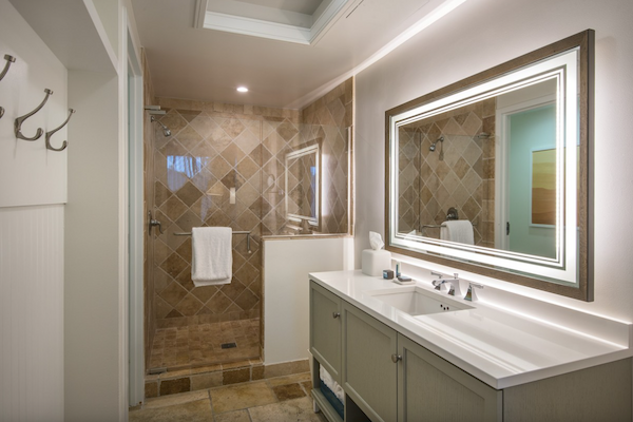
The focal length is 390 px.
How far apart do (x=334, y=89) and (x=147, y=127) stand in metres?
1.54

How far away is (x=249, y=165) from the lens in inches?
114

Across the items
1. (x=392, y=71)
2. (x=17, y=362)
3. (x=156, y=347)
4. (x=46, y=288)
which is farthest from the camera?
(x=156, y=347)

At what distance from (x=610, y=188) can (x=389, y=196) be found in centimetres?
134

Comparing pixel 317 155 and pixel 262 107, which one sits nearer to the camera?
pixel 317 155

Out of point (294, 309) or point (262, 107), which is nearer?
point (294, 309)

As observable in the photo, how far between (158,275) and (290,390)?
1.33m

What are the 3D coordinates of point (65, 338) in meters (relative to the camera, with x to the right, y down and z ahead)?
(-0.91, 0.46, 1.43)

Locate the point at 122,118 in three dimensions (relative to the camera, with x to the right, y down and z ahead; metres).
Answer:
(-0.77, -0.37, 1.57)

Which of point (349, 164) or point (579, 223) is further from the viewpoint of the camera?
point (349, 164)

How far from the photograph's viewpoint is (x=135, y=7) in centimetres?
204

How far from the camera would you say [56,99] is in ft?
4.20

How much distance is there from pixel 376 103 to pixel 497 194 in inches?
49.3

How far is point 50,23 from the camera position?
1018 millimetres

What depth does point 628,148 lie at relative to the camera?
123 cm

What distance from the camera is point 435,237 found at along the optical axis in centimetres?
214

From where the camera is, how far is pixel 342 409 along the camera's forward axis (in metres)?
2.09

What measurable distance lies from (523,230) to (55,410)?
6.05ft

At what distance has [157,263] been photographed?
3.00 m

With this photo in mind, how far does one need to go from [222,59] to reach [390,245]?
1.74 metres

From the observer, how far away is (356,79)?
3.00 m

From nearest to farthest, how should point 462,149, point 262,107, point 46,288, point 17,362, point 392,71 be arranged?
point 17,362 < point 46,288 < point 462,149 < point 392,71 < point 262,107

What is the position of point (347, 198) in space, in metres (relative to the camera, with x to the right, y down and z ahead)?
(0.24, -0.10, 3.08)
